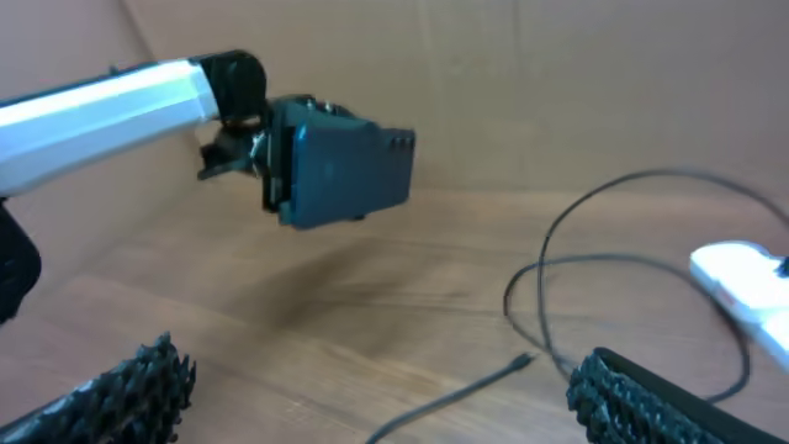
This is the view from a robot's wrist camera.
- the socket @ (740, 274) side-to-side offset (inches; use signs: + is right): 13.1
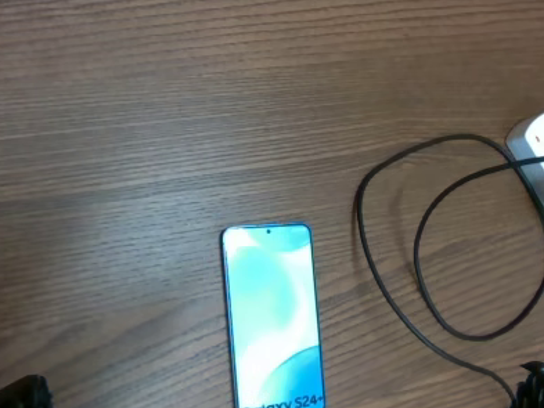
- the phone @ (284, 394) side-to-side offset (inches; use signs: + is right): 0.4
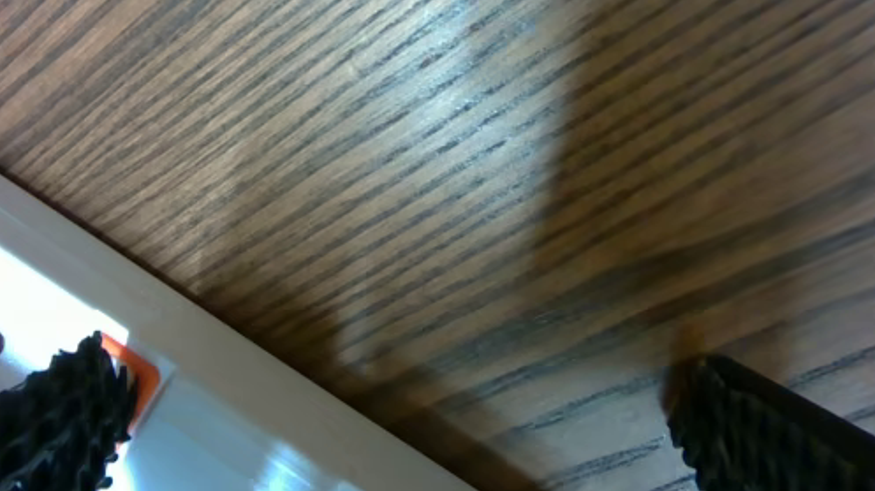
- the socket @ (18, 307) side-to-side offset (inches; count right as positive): -2.9
